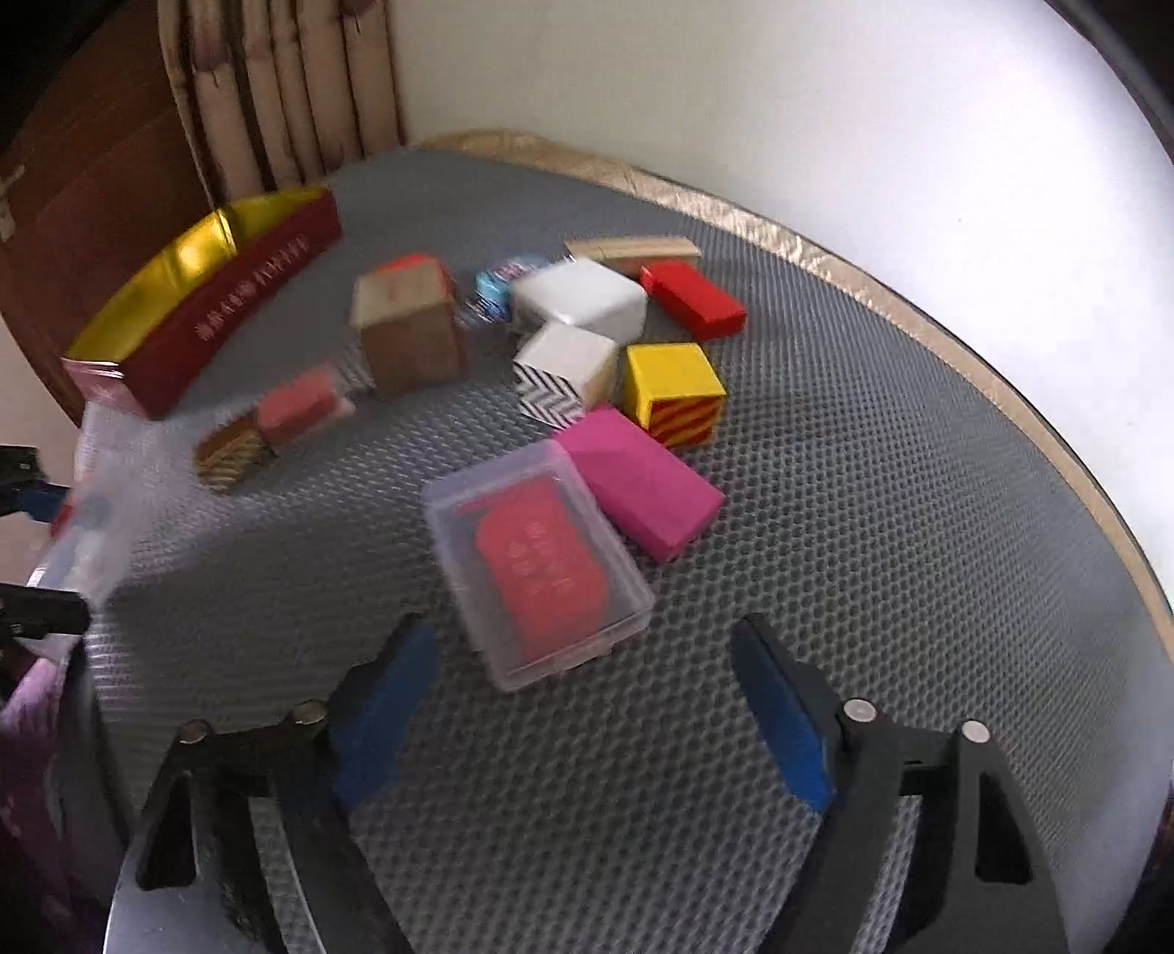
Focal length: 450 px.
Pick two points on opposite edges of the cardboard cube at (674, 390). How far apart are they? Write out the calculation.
Real span ≈ 4.2 cm
Edges: (673, 343), (677, 445)
Span in the image = √((677 - 673)² + (445 - 343)²) = 102 px
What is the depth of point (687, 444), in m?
0.19
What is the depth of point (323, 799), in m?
0.05
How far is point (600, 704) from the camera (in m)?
0.14
